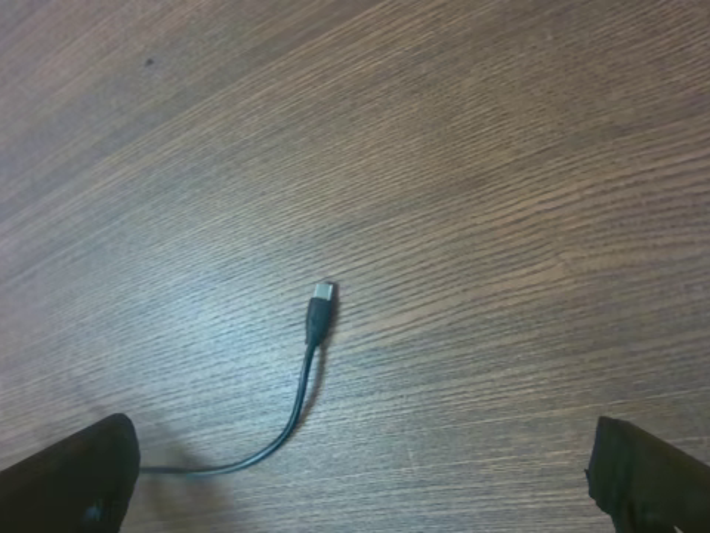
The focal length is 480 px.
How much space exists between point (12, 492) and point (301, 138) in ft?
0.626

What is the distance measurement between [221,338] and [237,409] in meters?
0.035

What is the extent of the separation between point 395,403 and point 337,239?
76 millimetres

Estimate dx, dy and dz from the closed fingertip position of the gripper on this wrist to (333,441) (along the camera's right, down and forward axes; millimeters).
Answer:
(-12, 42, 114)

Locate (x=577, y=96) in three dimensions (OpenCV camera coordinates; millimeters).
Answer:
(85, -64, 179)

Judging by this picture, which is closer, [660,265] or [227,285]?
[660,265]

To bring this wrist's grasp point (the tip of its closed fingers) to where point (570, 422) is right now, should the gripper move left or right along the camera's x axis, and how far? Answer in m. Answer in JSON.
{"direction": "right", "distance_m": 0.074}

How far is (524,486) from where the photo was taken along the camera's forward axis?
17.4 centimetres

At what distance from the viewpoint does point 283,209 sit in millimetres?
232

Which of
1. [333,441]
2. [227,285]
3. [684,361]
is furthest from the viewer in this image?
[227,285]

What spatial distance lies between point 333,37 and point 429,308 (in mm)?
137

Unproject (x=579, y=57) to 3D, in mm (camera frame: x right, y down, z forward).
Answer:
(86, -80, 180)

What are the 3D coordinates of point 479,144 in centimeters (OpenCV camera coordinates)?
(5.1, -5.0, 19.3)

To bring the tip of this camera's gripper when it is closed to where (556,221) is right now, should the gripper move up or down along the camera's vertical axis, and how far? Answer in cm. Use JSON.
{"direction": "up", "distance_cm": 5.2}

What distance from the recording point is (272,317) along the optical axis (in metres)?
0.228

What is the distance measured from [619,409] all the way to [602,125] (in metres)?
0.103

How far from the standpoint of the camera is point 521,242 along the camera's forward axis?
183mm

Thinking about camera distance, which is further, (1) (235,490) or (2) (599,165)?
(1) (235,490)

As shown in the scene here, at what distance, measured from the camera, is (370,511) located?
199mm

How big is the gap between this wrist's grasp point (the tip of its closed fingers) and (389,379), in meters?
0.107

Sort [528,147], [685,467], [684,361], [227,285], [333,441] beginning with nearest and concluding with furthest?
[685,467], [684,361], [528,147], [333,441], [227,285]

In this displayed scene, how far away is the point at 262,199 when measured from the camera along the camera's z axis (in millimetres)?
238

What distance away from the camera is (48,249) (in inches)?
12.02

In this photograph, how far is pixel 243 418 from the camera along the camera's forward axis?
23.0 cm

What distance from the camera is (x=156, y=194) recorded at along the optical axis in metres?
0.269

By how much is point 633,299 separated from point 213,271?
0.618ft

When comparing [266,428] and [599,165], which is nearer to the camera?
[599,165]
